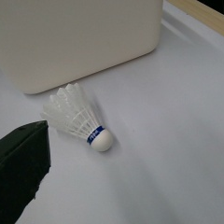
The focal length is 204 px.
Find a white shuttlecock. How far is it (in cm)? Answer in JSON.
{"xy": [79, 117], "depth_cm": 22.5}
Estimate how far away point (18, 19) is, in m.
0.21
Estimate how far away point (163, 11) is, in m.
0.44
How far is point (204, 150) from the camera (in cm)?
23.0
